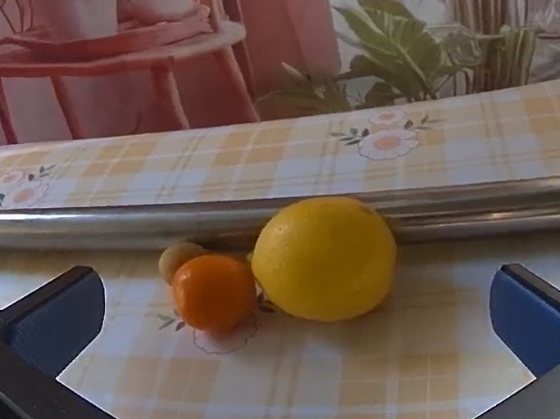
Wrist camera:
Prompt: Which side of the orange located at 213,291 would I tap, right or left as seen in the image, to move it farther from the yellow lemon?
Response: Right

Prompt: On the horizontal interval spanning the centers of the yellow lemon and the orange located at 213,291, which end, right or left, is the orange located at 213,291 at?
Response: Left

